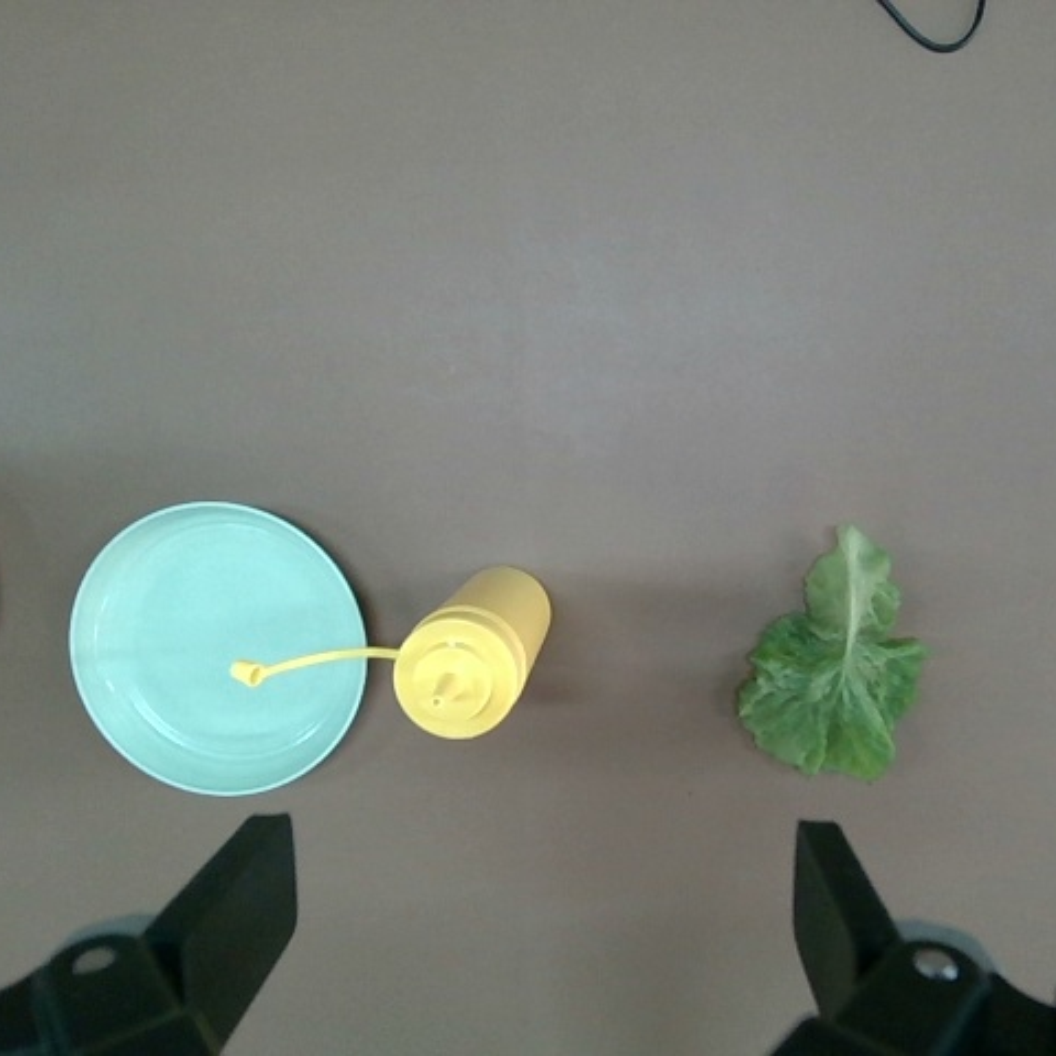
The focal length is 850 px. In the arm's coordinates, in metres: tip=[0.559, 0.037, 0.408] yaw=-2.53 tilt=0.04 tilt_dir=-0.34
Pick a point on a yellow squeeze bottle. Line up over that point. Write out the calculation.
Yellow squeeze bottle: at (465, 661)
Spot straight below the gripper: (604, 570)
Offset right in the image ≈ -0.062 m
Offset up in the image ≈ -0.020 m
Image right, in the arm's axes = (cos(yaw), sin(yaw)) = (cos(-2.53), sin(-2.53)) = (-0.819, -0.574)
Image up, in the arm's axes = (-sin(yaw), cos(yaw)) = (0.574, -0.819)
Move = offset right × image right + offset up × image up = -0.062 × (-0.819, -0.574) + (-0.020) × (0.574, -0.819) = (0.039, 0.052) m
Goal = tip + move = (0.559, 0.037) + (0.039, 0.052) = (0.598, 0.089) m
Length of the move = √(0.039² + 0.052²) = 0.065 m
Lined up before moving (within 0.02 m)? 0.065 ≥ 0.02, so no
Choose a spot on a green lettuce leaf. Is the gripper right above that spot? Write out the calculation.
Green lettuce leaf: at (821, 702)
Spot straight below the gripper: (604, 570)
Offset right in the image ≈ 0.143 m
Offset up in the image ≈ -0.088 m
Image right, in the arm's axes = (cos(yaw), sin(yaw)) = (cos(-2.53), sin(-2.53)) = (-0.819, -0.574)
Image up, in the arm's axes = (-sin(yaw), cos(yaw)) = (0.574, -0.819)
Move = offset right × image right + offset up × image up = 0.143 × (-0.819, -0.574) + (-0.088) × (0.574, -0.819) = (-0.168, -0.010) m
Goal = tip + move = (0.559, 0.037) + (-0.168, -0.010) = (0.391, 0.027) m
Length of the move = √((-0.168)² + (-0.010)²) = 0.168 m
Lined up (within 0.02 m)? 0.168 ≥ 0.02, so no
